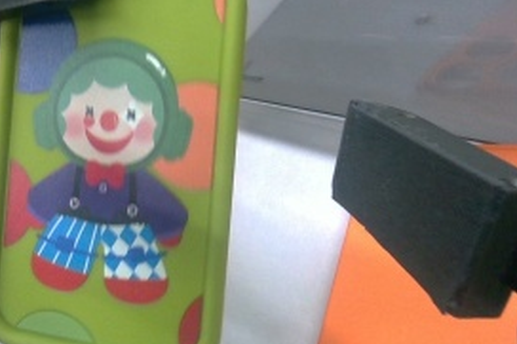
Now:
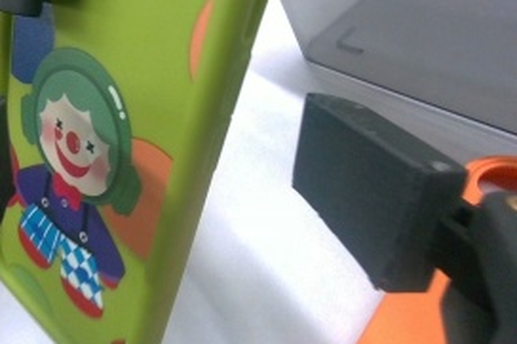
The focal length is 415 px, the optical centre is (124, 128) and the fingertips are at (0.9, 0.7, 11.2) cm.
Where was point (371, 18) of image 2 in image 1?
[264, 50]
